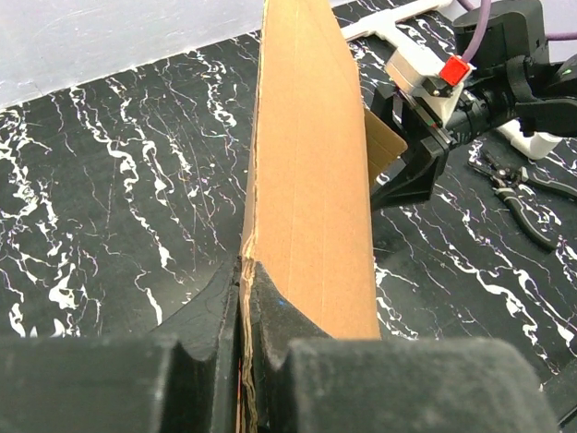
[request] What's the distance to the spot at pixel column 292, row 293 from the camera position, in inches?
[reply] 6.9
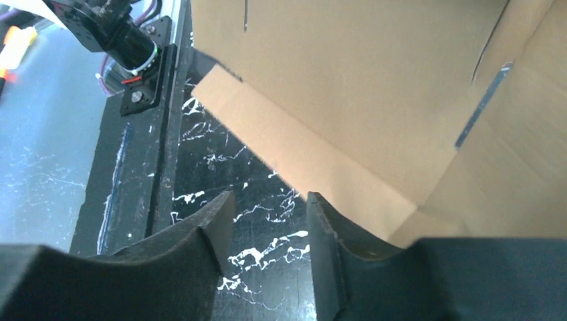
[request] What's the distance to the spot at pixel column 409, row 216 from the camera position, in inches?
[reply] 9.2
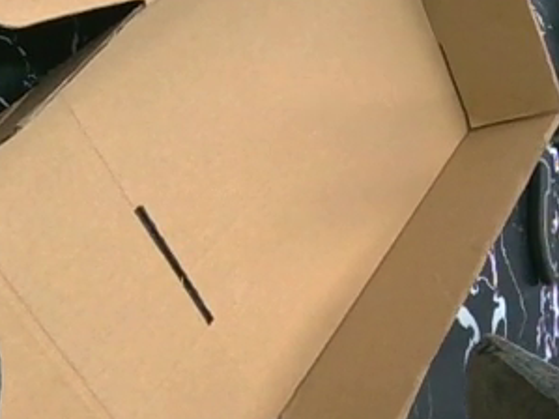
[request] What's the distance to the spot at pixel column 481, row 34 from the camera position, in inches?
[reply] 19.0
